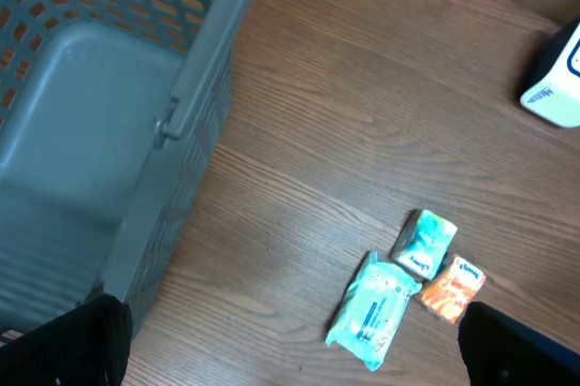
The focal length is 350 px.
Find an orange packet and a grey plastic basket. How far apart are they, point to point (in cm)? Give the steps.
Orange packet: pixel (449, 291), depth ≈ 42.3 cm
Grey plastic basket: pixel (89, 84), depth ≈ 42.3 cm
Offset in the image plane ≈ 50.7 cm
Depth offset = 42.3 − 42.3 = 0.0 cm
Total distance = √(offset in the image plane² + depth offset²) = √(50.7² + 0.0²) = 50.7 cm
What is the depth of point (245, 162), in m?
0.450
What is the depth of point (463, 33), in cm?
49.1
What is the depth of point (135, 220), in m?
0.186
